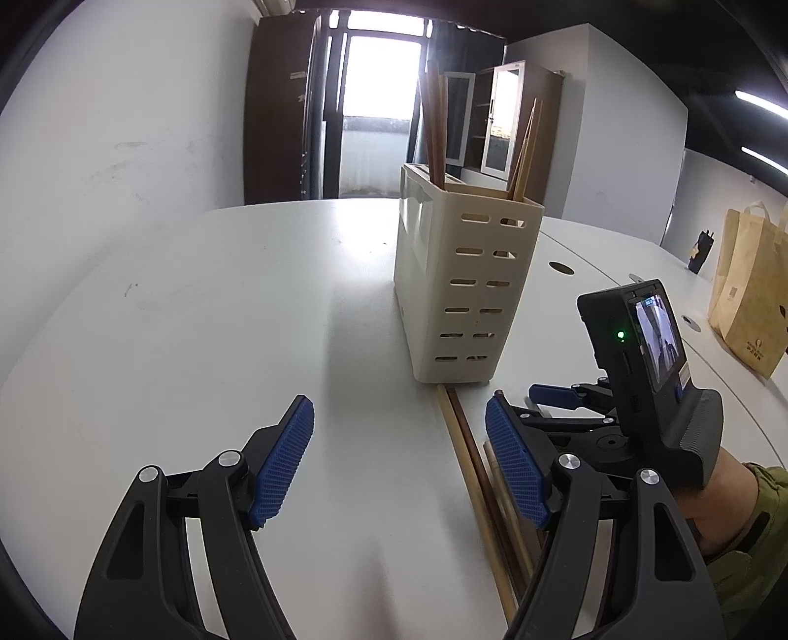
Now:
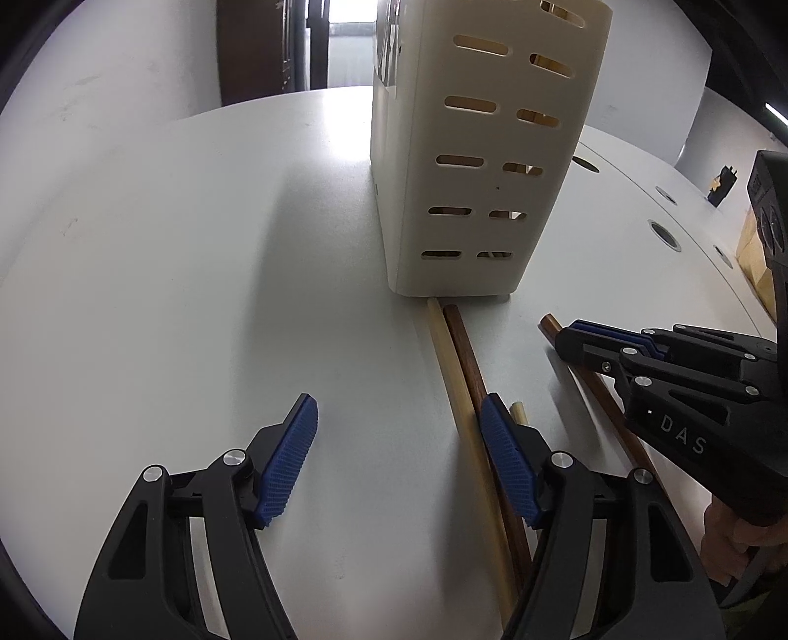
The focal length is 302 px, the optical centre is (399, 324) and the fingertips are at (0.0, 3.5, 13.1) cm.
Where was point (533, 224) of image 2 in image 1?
[499, 339]
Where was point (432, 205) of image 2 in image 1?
[442, 332]
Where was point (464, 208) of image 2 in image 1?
[459, 333]
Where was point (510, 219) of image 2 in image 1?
[485, 337]
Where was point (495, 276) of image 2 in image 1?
[478, 370]
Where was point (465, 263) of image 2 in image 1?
[460, 363]
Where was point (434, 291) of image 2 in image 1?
[442, 380]
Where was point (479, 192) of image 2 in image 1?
[467, 324]
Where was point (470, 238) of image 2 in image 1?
[462, 349]
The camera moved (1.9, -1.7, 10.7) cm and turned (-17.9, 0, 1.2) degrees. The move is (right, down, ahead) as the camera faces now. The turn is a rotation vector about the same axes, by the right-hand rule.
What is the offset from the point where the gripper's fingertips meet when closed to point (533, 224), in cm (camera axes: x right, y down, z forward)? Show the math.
Same point in image 1: (499, 339)
Lens distortion: too large to triangulate
Depth by eye ≈ 12.8 cm
Right of the camera ≈ 6.4 cm
Down from the camera ≈ -4.7 cm
Offset = (right, down, depth) − fingertips = (6.4, -4.7, 12.8) − (0.0, 3.5, 13.1) = (6.4, -8.2, -0.3) cm
Would closing now pinch that exact spot? no
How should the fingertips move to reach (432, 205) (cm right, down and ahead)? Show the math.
Same point in image 1: (442, 332)
Lens distortion: too large to triangulate
Depth by eye ≈ 11.5 cm
Right of the camera ≈ 1.3 cm
Down from the camera ≈ -4.8 cm
Offset = (right, down, depth) − fingertips = (1.3, -4.8, 11.5) − (0.0, 3.5, 13.1) = (1.3, -8.3, -1.6) cm
Would closing now pinch that exact spot? no
